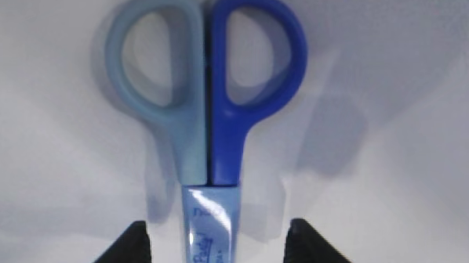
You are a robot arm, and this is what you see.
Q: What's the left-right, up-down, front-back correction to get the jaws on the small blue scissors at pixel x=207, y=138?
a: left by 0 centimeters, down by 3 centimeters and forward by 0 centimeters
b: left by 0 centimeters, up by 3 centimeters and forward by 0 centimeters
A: b
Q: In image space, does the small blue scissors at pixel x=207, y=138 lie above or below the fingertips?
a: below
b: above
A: b
